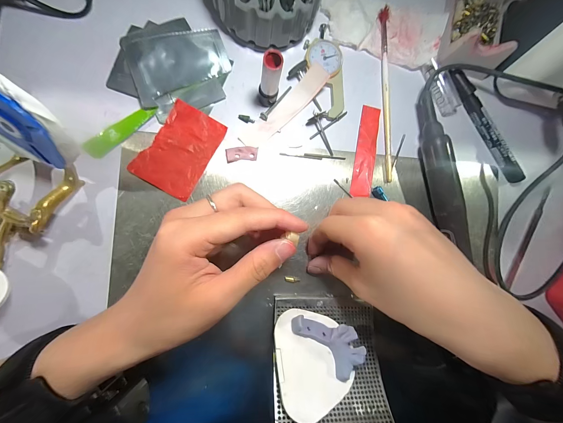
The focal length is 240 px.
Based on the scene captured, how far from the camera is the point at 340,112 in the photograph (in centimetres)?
25.4

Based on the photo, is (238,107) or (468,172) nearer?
(238,107)

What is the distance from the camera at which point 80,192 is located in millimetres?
220

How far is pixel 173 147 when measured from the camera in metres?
0.231

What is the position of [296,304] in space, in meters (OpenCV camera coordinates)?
(0.015, 0.090, 0.235)

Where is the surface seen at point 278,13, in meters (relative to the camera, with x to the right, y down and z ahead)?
(-0.003, -0.166, 0.205)

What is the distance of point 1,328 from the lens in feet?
0.675

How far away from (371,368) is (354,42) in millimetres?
323

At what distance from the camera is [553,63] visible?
0.231 meters

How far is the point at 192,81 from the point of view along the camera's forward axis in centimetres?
23.4

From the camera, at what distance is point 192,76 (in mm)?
234

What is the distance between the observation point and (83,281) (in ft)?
0.706

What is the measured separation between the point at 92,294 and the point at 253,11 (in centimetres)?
28.0

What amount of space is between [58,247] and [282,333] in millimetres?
212

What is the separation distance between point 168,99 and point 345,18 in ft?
0.654

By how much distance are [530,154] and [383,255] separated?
29.1 cm

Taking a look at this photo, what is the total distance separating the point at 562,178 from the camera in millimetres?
293

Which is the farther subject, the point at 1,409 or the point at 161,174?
the point at 161,174

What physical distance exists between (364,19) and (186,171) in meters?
0.241

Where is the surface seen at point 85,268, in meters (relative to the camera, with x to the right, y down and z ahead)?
(-0.174, 0.051, 0.216)

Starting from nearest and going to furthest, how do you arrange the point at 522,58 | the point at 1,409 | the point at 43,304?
the point at 1,409 < the point at 43,304 < the point at 522,58

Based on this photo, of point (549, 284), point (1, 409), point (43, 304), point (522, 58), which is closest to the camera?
point (1, 409)

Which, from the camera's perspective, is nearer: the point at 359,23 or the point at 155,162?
the point at 155,162
